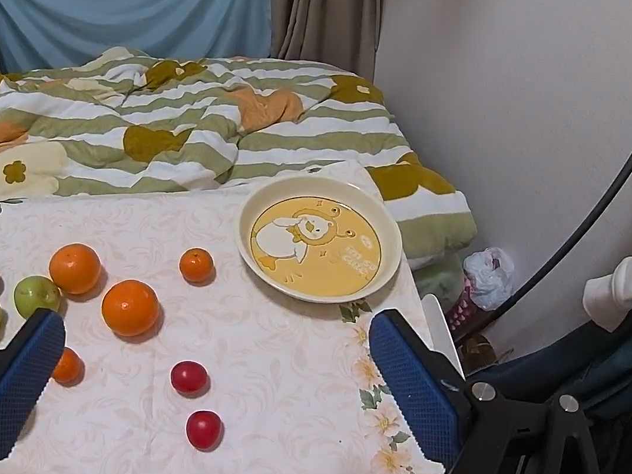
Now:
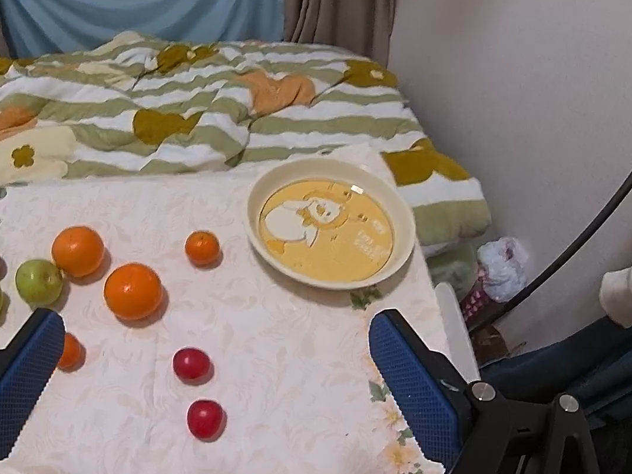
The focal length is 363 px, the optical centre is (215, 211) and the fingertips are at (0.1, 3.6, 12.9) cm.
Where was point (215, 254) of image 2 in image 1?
[209, 271]
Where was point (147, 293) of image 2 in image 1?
[144, 309]
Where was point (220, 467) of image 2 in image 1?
out of view
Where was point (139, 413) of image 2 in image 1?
[139, 425]
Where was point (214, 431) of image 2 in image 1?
[212, 441]
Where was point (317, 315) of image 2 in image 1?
[309, 328]
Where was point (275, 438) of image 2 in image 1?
[272, 447]
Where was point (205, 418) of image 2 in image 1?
[203, 429]
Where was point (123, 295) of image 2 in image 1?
[120, 312]
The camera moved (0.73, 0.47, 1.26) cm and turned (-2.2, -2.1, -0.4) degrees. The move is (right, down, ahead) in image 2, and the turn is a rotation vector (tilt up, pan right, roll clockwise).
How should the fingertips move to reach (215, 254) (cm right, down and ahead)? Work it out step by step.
Same point in image 1: (209, 271)
Lens distortion: small
Corrected for the turn = (209, 271) rotated by (2.2, 2.1, 0.4) degrees = (222, 257)
Shift in x = 222 − 215 = 7 px, too small to triangulate
Depth by eye ≈ 38.1 cm
Right of the camera = (x − centre x) × depth / focal length = (215 − 215) × 38.1 / 363 = 0.0 cm
Down from the camera = (y − centre y) × depth / focal length = (254 − 211) × 38.1 / 363 = 4.5 cm
From the fingertips = (right, down, depth) − fingertips = (0.0, 4.5, 38.1) − (0.1, 3.6, 12.9) = (-0.1, 0.9, 25.2) cm
Is that point where the fingertips would close? no
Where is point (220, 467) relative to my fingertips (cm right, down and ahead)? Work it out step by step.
Same point in image 1: out of view, so can't triangulate
Depth by eye ≈ 24.4 cm
Right of the camera ≈ 0.4 cm
Down from the camera ≈ 21.0 cm
From the fingertips = (right, down, depth) − fingertips = (0.4, 21.0, 24.4) − (0.1, 3.6, 12.9) = (0.3, 17.4, 11.5) cm
Is that point where the fingertips would close? no
